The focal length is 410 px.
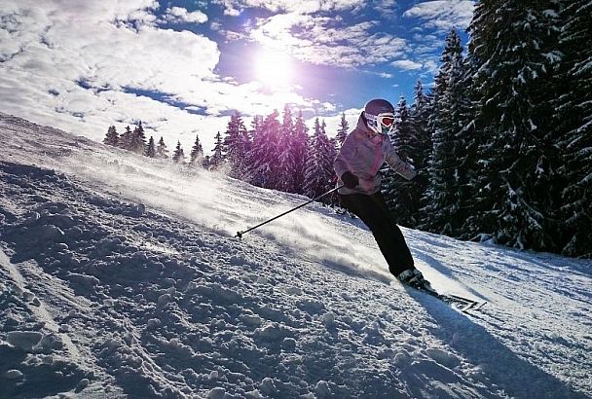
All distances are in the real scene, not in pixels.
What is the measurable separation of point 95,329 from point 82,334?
0.09 meters

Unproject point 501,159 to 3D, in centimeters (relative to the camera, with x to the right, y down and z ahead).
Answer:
(795, -156, 1583)

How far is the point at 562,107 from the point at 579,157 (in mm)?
2260

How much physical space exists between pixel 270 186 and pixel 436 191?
2594 centimetres

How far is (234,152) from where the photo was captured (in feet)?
181

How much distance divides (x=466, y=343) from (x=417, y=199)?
31.4 m

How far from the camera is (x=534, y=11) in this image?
1544cm

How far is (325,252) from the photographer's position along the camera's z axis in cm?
528

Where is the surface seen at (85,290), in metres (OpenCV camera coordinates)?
(-1.56, 0.67, 3.02)

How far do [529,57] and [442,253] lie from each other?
37.2 feet

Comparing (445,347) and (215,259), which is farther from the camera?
(215,259)

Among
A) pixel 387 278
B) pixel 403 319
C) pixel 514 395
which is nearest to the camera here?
pixel 514 395

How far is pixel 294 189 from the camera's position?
51531 millimetres

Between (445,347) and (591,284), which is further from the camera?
(591,284)

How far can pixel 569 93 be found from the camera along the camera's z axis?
13898 millimetres

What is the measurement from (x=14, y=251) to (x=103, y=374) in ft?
5.74

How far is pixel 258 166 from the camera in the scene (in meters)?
50.3

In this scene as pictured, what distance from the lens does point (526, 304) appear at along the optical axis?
526 centimetres

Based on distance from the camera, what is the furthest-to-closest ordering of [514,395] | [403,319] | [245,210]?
1. [245,210]
2. [403,319]
3. [514,395]

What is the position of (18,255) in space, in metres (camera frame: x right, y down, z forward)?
(-2.23, 0.45, 3.29)

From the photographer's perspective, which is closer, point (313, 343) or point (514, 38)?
point (313, 343)

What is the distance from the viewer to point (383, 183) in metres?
33.5

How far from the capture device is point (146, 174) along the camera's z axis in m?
7.95
